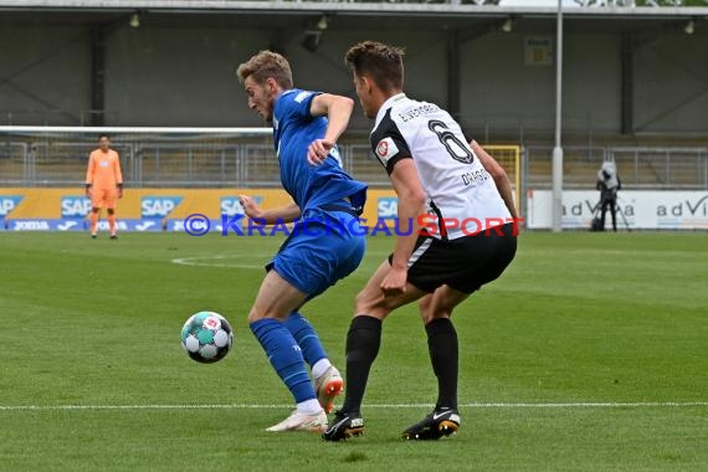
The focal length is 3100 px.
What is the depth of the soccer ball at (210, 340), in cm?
1687.5
